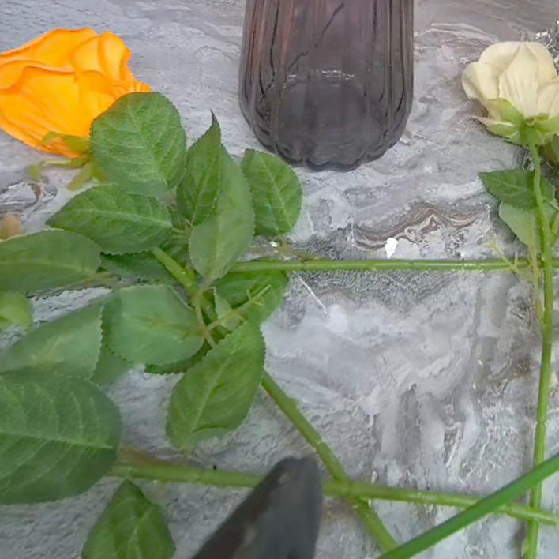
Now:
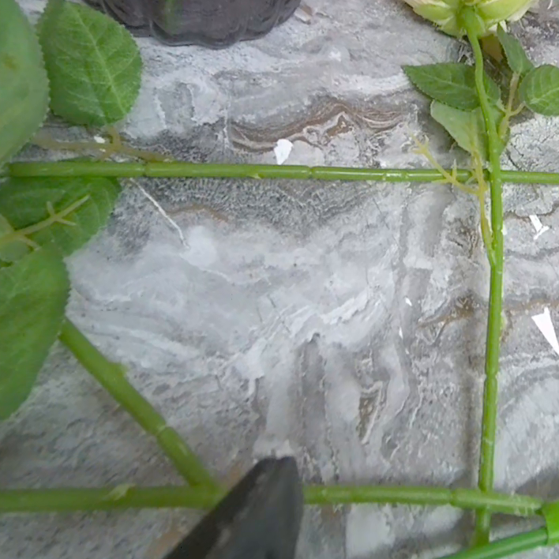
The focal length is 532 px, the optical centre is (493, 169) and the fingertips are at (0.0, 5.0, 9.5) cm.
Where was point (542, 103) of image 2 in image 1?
out of view
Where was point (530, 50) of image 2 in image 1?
out of view
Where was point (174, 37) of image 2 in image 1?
[319, 166]
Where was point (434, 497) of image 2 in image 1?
[494, 507]
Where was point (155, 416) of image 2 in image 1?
[315, 435]
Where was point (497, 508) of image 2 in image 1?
[543, 521]
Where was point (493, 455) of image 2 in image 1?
[542, 485]
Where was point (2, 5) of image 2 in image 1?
[228, 165]
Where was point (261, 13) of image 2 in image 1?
[377, 141]
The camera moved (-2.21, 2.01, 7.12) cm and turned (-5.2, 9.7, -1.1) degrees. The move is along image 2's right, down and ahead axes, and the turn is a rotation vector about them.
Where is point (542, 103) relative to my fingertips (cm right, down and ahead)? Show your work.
In image 1: out of view, so can't triangulate
Estimated depth: about 25.7 cm
Right of the camera: about 2.4 cm
Down from the camera: about -3.0 cm
Offset = (right, down, depth) - fingertips = (2.4, -3.0, 25.7) - (0.0, 5.0, 9.5) = (2.4, -8.0, 16.2) cm
If I closed now, would that point be between the fingertips? no
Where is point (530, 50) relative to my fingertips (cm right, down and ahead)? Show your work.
In image 1: out of view, so can't triangulate
Estimated depth: about 32.7 cm
Right of the camera: about 2.3 cm
Down from the camera: about -6.8 cm
Offset = (right, down, depth) - fingertips = (2.3, -6.8, 32.7) - (0.0, 5.0, 9.5) = (2.3, -11.8, 23.2) cm
If I closed now, would that point be between the fingertips? no
